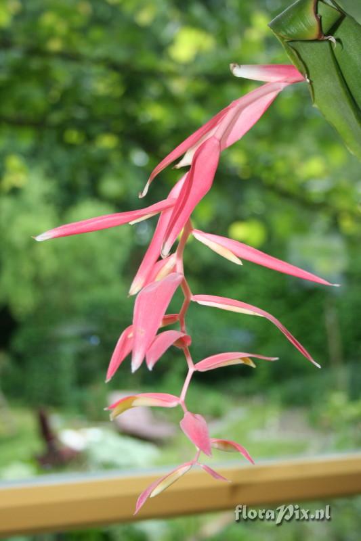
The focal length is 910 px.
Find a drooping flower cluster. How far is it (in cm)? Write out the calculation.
Position in the image: (171, 267)
Edge pixels: (137, 510), (235, 64)
Apparent size = √((235 - 137)² + (510 - 64)²) = 457 px
True size ≈ 26.0 cm
Distance = focal length · true size / apparent size = 910 · 26.0 / 457 = 51.8 cm
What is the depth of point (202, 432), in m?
0.49
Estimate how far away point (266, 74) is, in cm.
53.1
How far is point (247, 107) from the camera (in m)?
0.53
